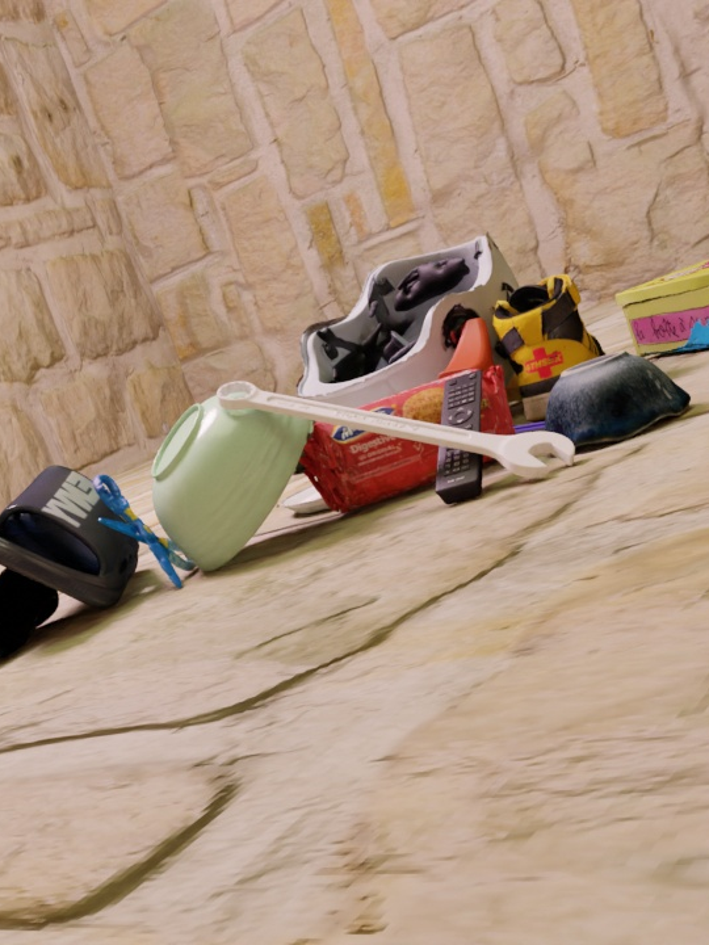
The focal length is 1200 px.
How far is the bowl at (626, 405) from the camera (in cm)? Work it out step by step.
Edge pixels: (546, 428), (674, 381)
Physical size across the line of sight ≈ 9.9 cm
Size in pixels = √((674 - 546)² + (428 - 381)²) = 136 px
Distance from the camera = focal length · physical size / size in pixels = 1200 · 9.9 / 136 = 87.4 cm
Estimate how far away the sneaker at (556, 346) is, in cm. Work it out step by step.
Edge pixels: (498, 301), (544, 419)
Physical size across the line of sight ≈ 12.5 cm
Size in pixels = √((544 - 498)² + (419 - 301)²) = 127 px
Distance from the camera = focal length · physical size / size in pixels = 1200 · 12.5 / 127 = 118.1 cm
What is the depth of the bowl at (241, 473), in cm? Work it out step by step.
Edge pixels: (288, 415), (201, 569)
Physical size across the line of sight ≈ 13.7 cm
Size in pixels = √((288 - 201)² + (569 - 415)²) = 177 px
Distance from the camera = focal length · physical size / size in pixels = 1200 · 13.7 / 177 = 92.9 cm
